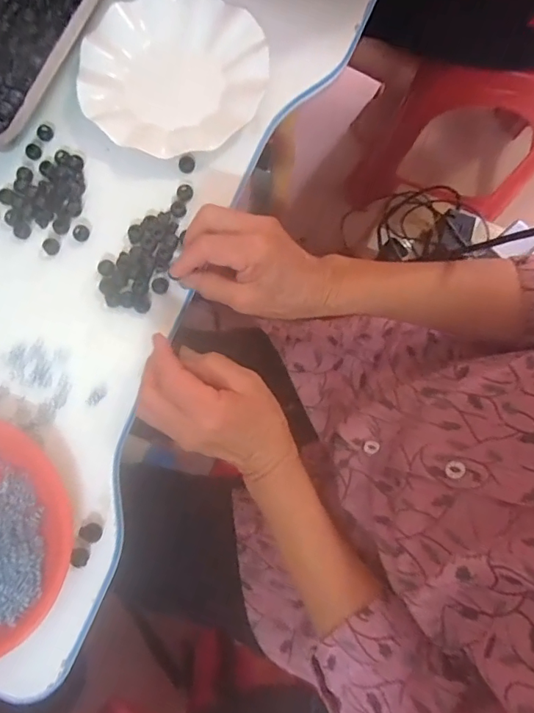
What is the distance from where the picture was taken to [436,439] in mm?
359

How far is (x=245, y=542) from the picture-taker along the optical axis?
1.597 feet

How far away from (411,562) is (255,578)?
0.594ft

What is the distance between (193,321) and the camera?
0.522 metres

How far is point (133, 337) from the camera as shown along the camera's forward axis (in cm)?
43.0

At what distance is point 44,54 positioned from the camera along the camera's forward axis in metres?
0.424

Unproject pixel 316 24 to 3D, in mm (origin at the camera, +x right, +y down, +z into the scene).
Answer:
(48, -352, 509)

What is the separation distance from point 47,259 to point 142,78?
0.691 feet

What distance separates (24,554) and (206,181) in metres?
0.371

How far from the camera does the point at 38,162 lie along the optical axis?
0.446m

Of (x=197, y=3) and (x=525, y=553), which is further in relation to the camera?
(x=197, y=3)

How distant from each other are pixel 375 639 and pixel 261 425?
163 mm

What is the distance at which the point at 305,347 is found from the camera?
0.507m

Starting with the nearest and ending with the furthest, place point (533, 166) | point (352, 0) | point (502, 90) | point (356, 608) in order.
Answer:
point (356, 608)
point (352, 0)
point (502, 90)
point (533, 166)

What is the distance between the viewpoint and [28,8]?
451 mm

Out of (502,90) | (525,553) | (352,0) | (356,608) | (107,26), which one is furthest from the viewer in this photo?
(502,90)

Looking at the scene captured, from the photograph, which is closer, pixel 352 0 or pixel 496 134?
pixel 352 0

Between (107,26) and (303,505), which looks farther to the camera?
(107,26)

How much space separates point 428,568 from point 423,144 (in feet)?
3.709

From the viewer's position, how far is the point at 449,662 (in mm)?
349

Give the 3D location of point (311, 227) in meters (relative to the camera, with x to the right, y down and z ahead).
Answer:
(0.106, -0.338, 1.262)

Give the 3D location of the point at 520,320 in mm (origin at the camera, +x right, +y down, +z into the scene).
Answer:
(198, -30, 412)

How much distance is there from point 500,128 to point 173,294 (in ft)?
3.616
